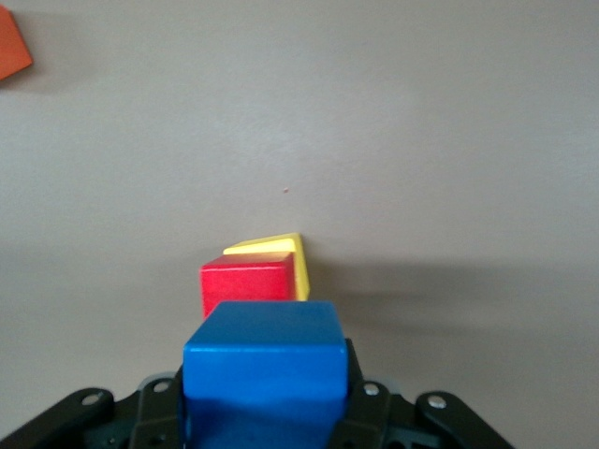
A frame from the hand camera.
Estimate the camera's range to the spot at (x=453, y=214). 27.4 cm
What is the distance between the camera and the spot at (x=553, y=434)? 28.0 cm
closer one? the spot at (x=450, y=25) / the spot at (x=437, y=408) the spot at (x=437, y=408)
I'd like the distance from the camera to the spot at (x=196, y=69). 28.4 cm
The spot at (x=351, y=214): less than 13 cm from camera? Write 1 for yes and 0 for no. 0
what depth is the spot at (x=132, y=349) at 30.6 cm
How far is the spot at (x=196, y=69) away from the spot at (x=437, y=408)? 28.0 cm
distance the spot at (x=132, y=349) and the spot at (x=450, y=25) 36.1 cm
